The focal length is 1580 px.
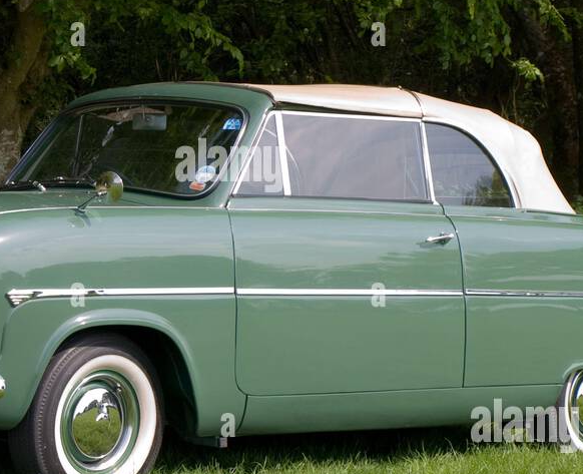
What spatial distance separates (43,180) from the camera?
7.60m

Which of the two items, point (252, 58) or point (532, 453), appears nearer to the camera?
point (532, 453)

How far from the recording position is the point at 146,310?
6.53 metres

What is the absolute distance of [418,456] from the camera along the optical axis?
7.75m

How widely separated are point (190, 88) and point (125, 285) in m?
1.42

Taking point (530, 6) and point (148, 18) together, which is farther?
point (530, 6)

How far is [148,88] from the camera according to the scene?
7.68 meters

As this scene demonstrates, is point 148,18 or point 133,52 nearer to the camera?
point 148,18

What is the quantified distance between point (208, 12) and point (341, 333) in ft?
55.6

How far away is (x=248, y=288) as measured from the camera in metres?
6.83

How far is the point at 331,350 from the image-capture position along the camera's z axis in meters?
7.08

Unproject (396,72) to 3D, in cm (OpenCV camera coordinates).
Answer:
(179, -281, 2714)

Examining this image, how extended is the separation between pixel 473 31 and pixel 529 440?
6986 millimetres

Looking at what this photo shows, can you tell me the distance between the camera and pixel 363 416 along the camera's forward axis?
23.8ft

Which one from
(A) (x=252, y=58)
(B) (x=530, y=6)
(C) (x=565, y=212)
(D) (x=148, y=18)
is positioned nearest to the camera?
(C) (x=565, y=212)

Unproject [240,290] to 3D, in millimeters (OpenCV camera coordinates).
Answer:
(-218, 228, 6802)

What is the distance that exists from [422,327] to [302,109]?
1.16 meters

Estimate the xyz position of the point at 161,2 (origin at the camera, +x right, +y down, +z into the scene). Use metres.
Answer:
(-1.21, -2.18, 14.67)

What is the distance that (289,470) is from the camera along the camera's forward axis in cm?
714

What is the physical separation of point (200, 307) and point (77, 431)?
0.73 m

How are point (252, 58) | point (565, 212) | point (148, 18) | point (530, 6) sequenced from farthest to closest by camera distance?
point (252, 58), point (530, 6), point (148, 18), point (565, 212)

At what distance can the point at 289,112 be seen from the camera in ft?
24.1

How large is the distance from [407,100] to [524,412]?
1.66m
